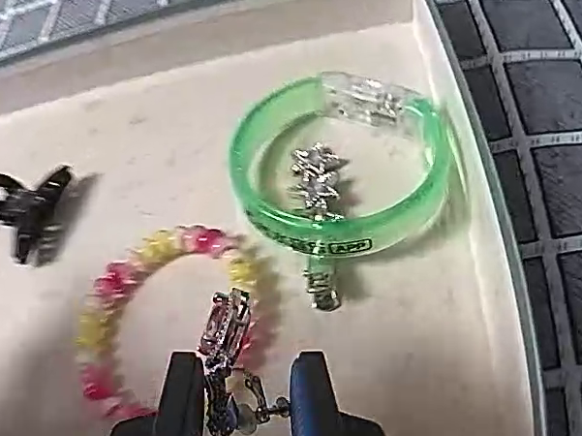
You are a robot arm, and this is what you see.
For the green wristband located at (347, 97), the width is 3 inches.
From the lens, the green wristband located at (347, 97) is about 8 inches away.
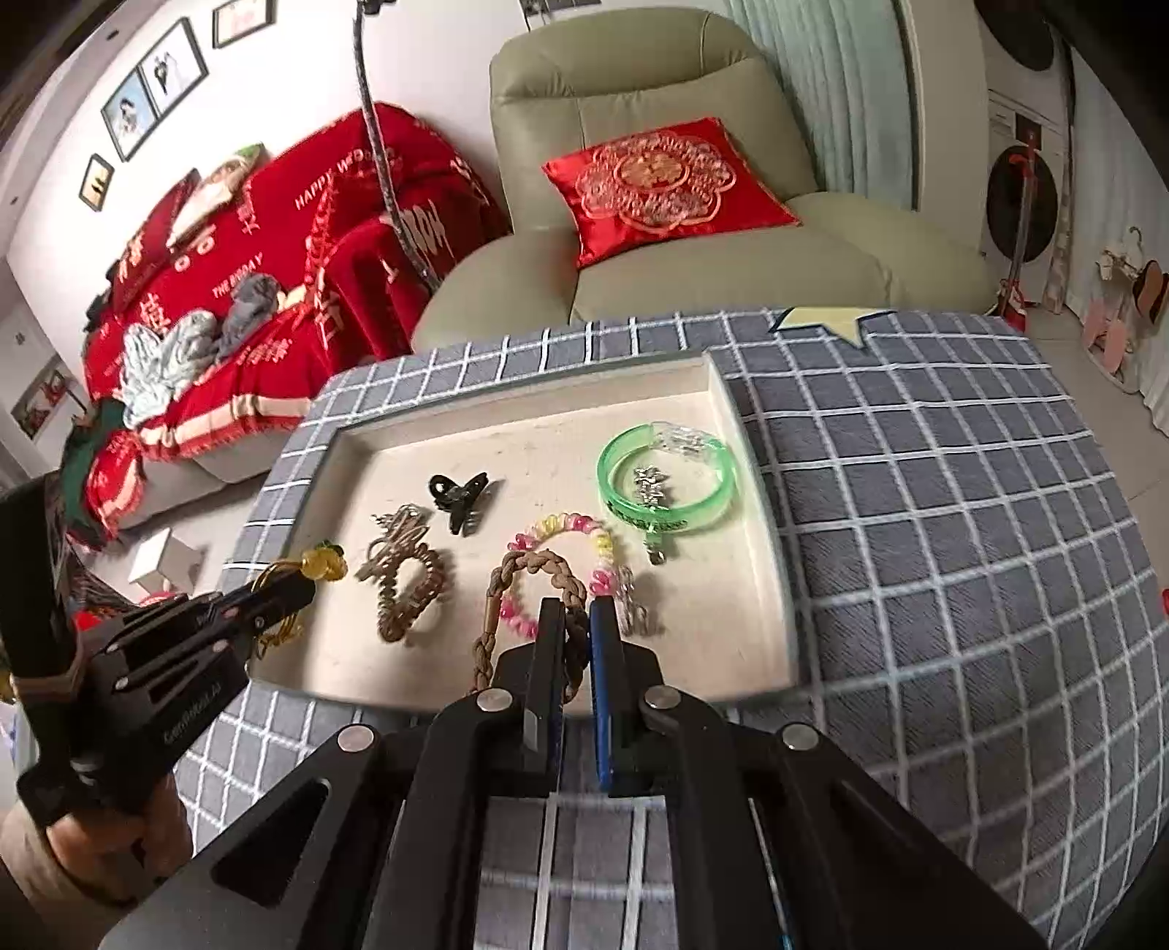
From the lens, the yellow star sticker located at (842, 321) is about 12 inches away.
